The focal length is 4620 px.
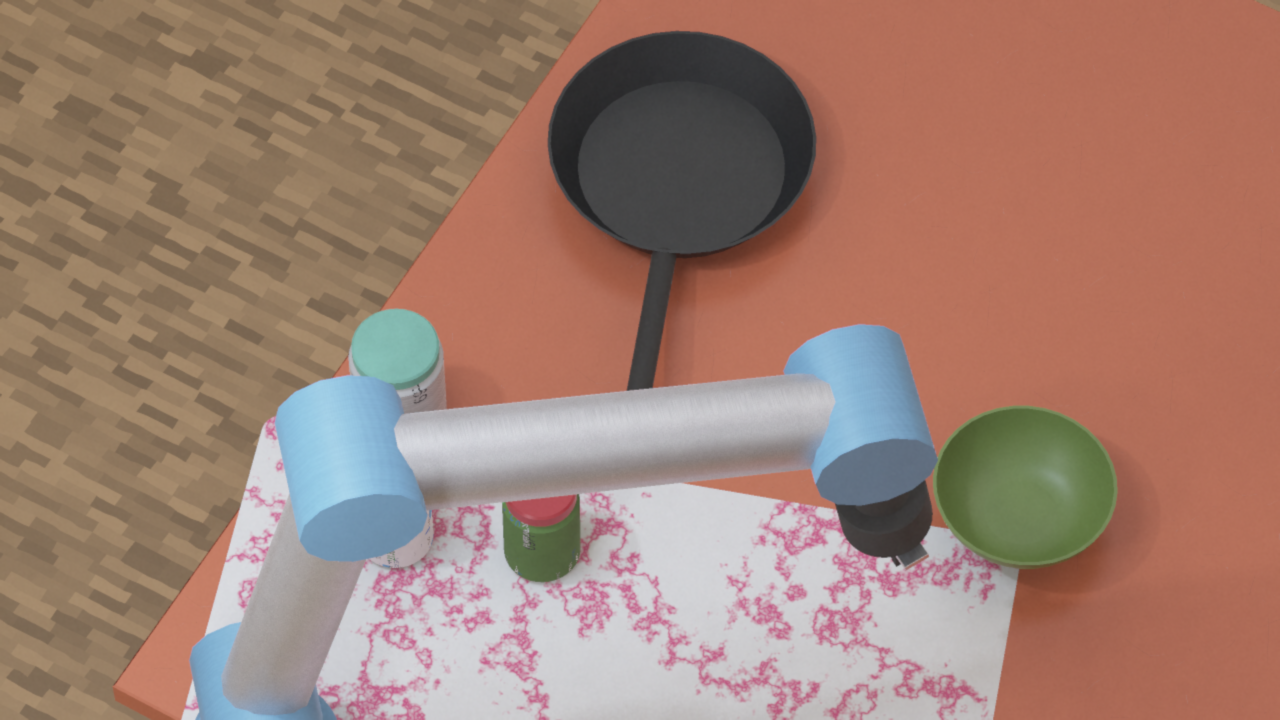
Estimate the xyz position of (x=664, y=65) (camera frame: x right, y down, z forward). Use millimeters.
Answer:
(22, -267, 4193)

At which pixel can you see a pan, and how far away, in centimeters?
(679, 155), 415.9 centimeters

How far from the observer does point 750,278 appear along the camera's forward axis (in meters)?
4.095

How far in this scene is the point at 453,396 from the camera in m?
4.030

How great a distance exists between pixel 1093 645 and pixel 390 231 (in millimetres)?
1530

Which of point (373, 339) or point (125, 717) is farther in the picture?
point (125, 717)

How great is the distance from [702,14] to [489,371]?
42.8cm

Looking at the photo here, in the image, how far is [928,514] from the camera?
3.697m

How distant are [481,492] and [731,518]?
53.4 cm

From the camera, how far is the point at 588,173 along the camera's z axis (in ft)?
13.609

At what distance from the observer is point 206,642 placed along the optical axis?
12.286 feet

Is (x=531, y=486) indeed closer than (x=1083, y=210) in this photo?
Yes

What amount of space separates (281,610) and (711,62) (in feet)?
2.755

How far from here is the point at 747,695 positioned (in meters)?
3.878

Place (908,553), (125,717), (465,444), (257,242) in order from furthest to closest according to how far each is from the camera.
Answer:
(257,242)
(125,717)
(908,553)
(465,444)

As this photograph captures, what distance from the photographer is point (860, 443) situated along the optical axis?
3513 millimetres

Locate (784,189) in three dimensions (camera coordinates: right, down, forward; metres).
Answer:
(0.129, -0.152, 4.133)

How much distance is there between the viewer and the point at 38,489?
5050 mm
